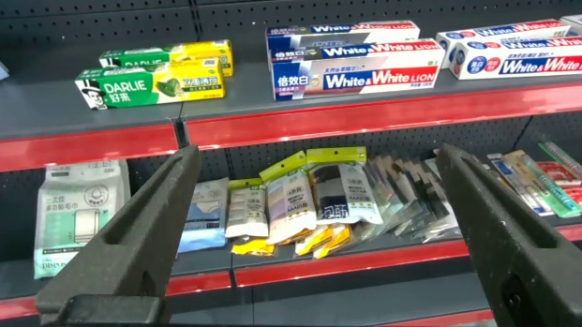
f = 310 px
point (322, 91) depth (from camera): 16.2 inches
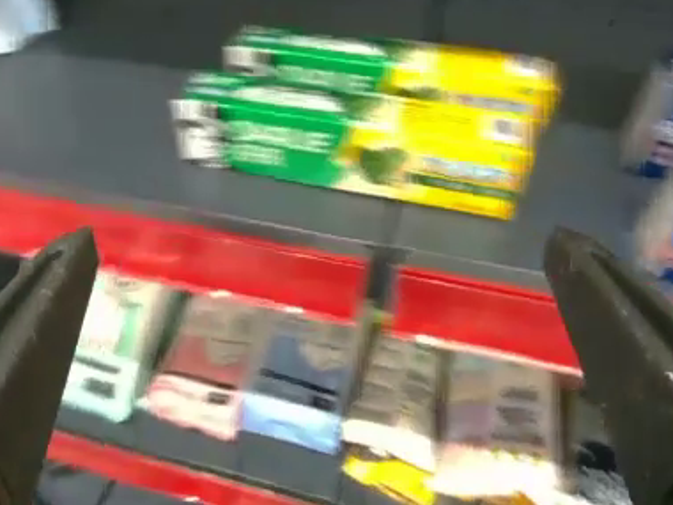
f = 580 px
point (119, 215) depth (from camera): 12.5 inches
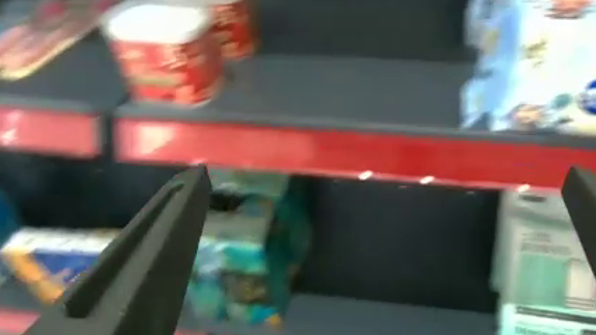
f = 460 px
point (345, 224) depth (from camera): 32.4 inches
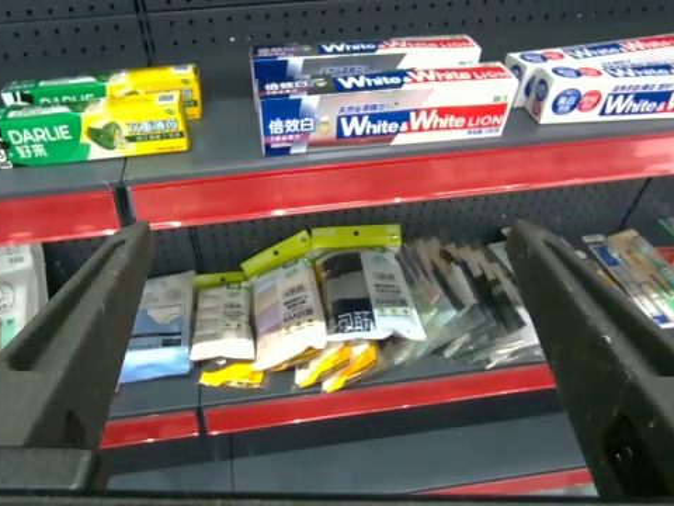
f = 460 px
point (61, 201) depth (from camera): 14.6 inches
